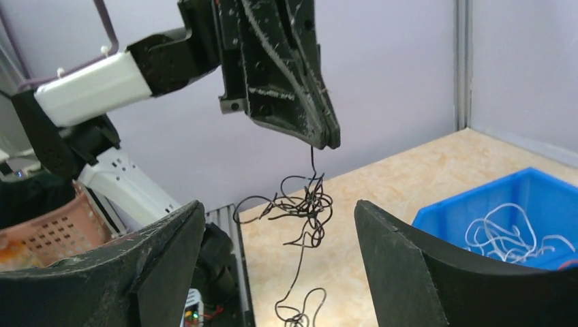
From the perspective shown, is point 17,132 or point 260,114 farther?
point 17,132

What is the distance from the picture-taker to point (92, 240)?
2.453ft

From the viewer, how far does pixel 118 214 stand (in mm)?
769

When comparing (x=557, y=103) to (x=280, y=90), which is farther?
(x=557, y=103)

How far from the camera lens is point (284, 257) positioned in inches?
23.96

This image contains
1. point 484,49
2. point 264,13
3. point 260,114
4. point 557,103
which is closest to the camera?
point 264,13

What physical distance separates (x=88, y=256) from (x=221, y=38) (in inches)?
6.51

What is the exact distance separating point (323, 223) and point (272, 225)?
124mm

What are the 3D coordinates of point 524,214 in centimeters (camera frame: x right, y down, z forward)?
(37.8, 7.9, 46.8)

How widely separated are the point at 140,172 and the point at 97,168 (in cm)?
6.4

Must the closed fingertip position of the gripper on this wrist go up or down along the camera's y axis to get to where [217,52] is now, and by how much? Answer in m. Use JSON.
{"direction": "up", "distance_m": 0.133}

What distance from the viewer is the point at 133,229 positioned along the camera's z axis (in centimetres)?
79.1

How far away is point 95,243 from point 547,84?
113.6 centimetres

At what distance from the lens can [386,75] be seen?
2.578ft

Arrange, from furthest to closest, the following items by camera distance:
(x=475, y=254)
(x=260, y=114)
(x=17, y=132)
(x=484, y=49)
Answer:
(x=484, y=49), (x=17, y=132), (x=260, y=114), (x=475, y=254)

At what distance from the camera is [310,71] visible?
0.172 metres

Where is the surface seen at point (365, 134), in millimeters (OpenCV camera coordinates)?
(218, -89, 842)

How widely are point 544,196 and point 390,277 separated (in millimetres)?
502

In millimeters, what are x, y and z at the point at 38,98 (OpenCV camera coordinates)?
(-315, -84, 366)

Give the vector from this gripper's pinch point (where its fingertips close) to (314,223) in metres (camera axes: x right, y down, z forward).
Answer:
(0.061, 0.111, 0.517)

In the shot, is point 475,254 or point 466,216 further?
point 466,216

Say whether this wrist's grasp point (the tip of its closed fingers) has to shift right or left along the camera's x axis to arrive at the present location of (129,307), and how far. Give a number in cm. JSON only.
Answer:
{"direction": "left", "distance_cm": 3.8}

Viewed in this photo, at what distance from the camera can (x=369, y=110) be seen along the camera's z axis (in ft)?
2.676

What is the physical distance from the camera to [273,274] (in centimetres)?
57.5

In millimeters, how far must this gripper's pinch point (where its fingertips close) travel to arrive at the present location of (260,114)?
86

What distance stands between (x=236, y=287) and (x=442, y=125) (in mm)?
746

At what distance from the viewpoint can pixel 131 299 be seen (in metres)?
0.078
